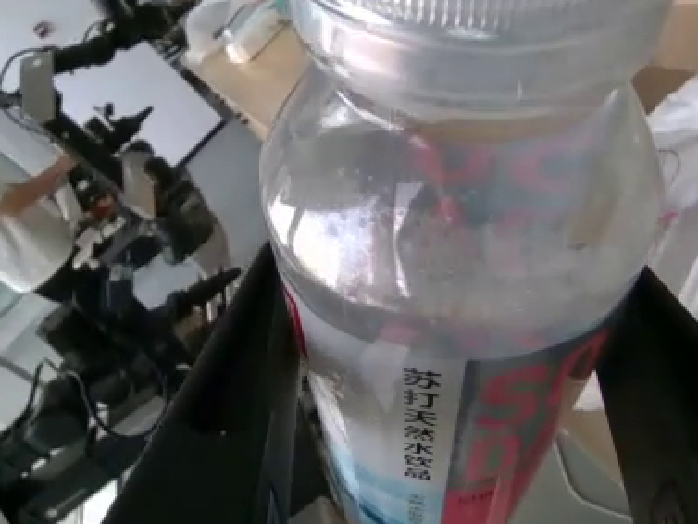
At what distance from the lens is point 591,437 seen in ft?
1.78

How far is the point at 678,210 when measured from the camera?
640 millimetres

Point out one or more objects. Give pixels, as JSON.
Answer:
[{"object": "bottle", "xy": [465, 263]}]

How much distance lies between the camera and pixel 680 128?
0.58 m

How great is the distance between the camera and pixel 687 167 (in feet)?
2.06

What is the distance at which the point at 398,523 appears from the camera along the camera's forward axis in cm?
12.5
